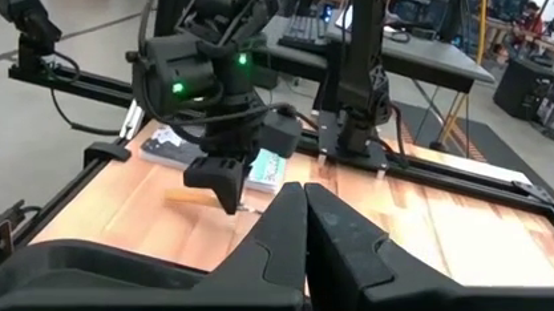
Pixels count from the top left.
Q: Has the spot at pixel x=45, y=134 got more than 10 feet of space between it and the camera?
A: No
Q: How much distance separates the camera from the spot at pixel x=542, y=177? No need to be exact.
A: About 12 feet
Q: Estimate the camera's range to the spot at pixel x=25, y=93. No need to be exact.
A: About 9 feet
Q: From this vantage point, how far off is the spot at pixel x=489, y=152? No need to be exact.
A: About 12 feet
